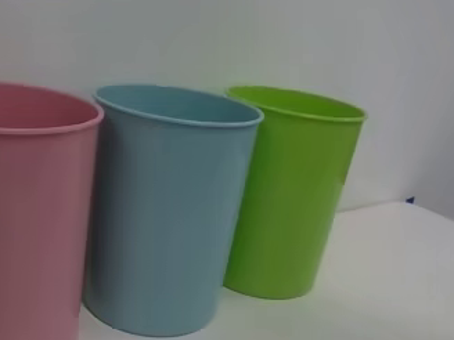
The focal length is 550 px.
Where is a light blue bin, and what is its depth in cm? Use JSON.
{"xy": [168, 192], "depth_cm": 48.1}
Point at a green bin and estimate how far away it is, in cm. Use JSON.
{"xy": [302, 159], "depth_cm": 57.3}
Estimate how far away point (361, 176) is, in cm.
91.0
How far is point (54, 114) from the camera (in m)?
0.489
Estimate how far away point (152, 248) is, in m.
0.506
